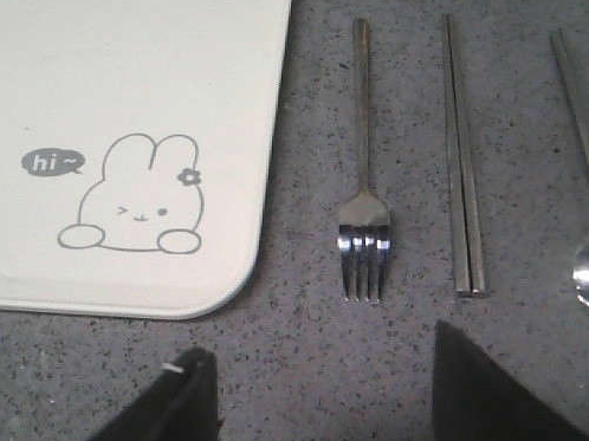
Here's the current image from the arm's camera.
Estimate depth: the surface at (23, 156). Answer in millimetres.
Looks like 310 millimetres.

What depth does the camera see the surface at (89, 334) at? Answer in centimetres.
Roughly 25.8 centimetres from the viewpoint.

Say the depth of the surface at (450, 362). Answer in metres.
0.102 metres.

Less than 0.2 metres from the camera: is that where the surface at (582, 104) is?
nope

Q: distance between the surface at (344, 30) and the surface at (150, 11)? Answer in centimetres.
Around 12.0 centimetres.

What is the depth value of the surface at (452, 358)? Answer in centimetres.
10.2 centimetres or so.

